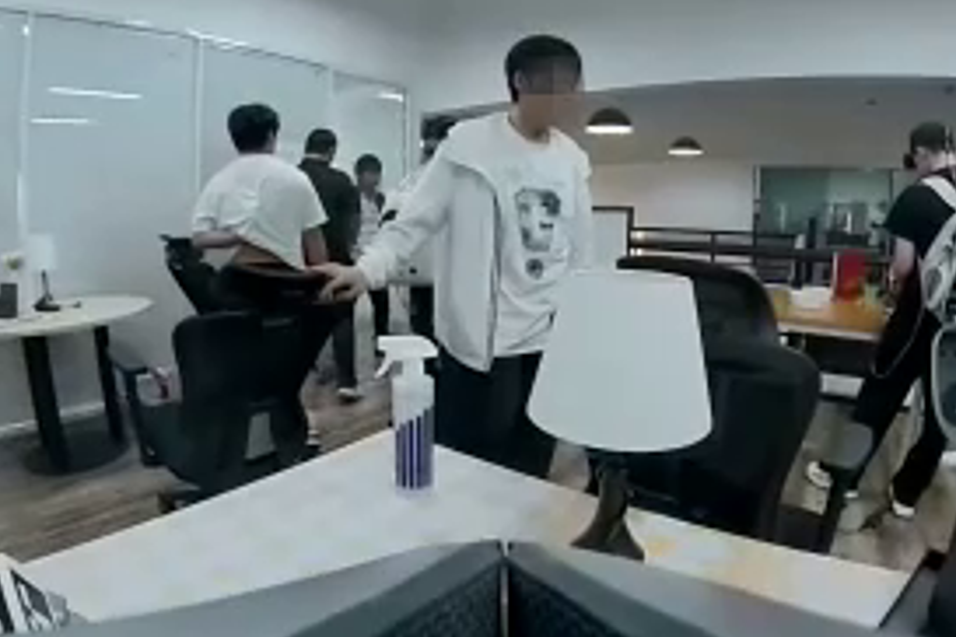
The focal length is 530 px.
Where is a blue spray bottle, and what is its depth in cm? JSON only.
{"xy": [411, 404], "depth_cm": 75.4}
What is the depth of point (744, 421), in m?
0.801
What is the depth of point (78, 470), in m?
2.041
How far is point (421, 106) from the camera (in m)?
4.655
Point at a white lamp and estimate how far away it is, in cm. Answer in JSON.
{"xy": [625, 362], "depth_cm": 53.7}
